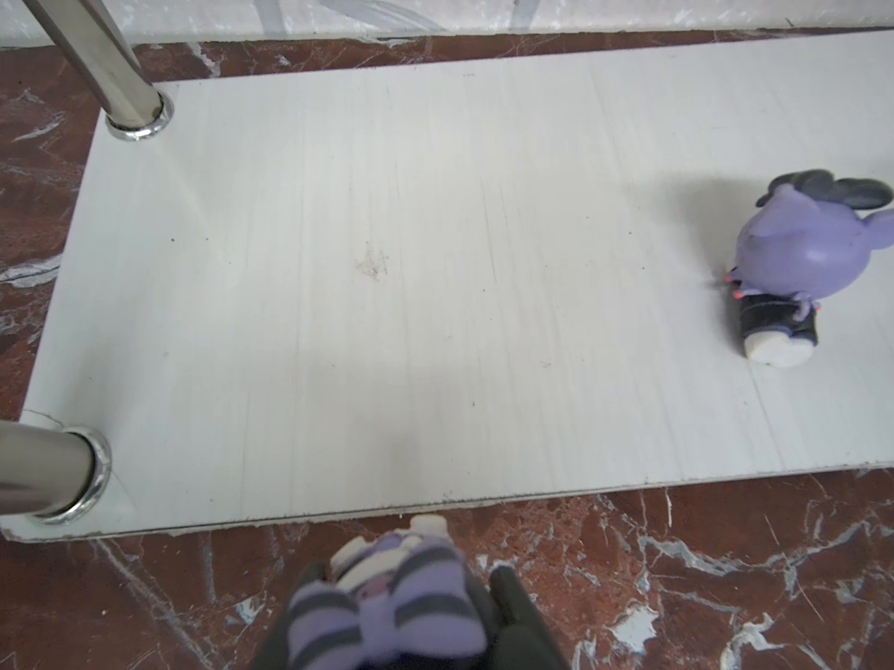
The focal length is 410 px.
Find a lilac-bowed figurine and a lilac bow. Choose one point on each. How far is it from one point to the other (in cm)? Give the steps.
Lilac-bowed figurine: pixel (806, 244), depth ≈ 12.9 cm
Lilac bow: pixel (421, 620), depth ≈ 5.8 cm
Gap across the image ≈ 14.1 cm
Depth gap = 12.9 - 5.8 = 7.1 cm
Straight-line distance = sqrt(gap across the image^2 + depth gap^2) = sqrt(14.1^2 + 7.1^2) = 15.8 cm
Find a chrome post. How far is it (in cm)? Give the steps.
Position in the image: (80, 26)
Opposite edges: (79, 73), (125, 42)
Size in the image = sqrt((125 - 79)^2 + (73 - 42)^2) = 55 px
Actual size ≈ 2.2 cm
Distance = focal length * actual size / size in the image = 410 * 2.2 / 55 = 16.4 cm
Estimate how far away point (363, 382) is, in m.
0.150
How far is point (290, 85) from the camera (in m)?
0.201
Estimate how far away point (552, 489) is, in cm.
13.7
